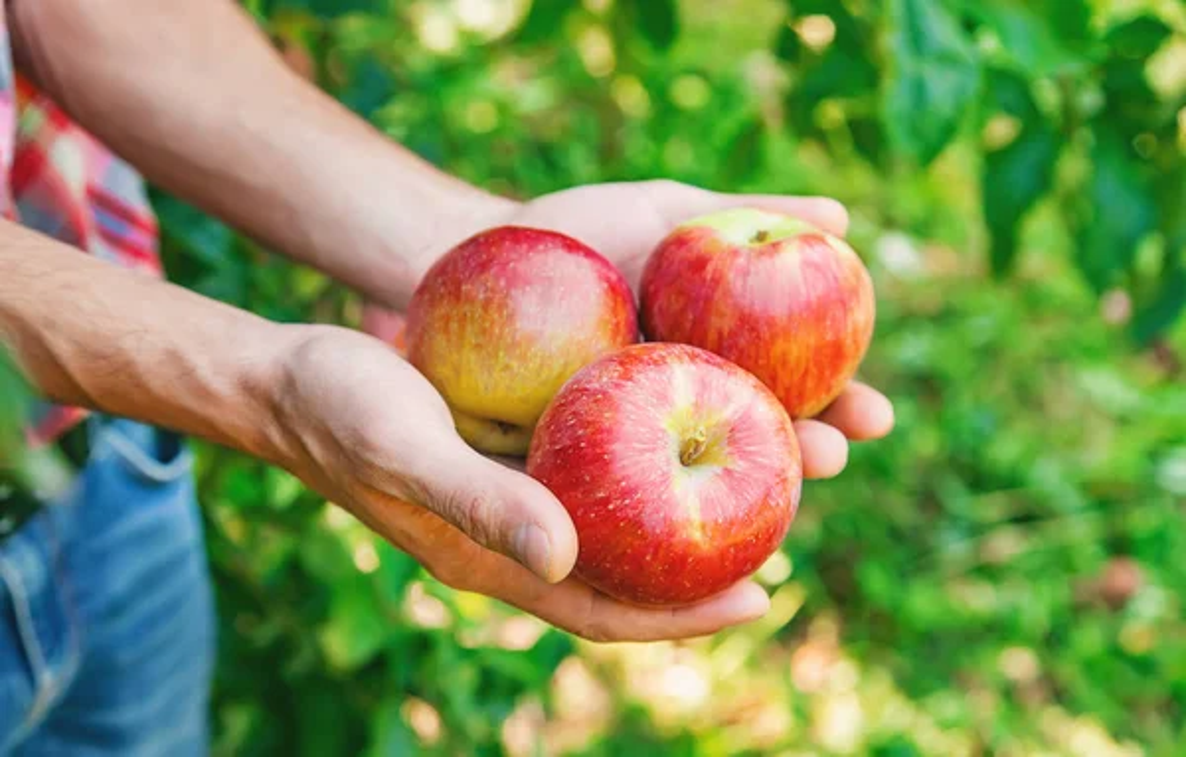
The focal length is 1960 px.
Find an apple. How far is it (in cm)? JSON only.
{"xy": [669, 471], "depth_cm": 57.2}
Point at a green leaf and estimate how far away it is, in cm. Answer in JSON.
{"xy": [1016, 168], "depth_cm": 71.6}
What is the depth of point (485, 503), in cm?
51.7
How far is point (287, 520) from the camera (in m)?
0.774
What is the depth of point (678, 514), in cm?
56.7
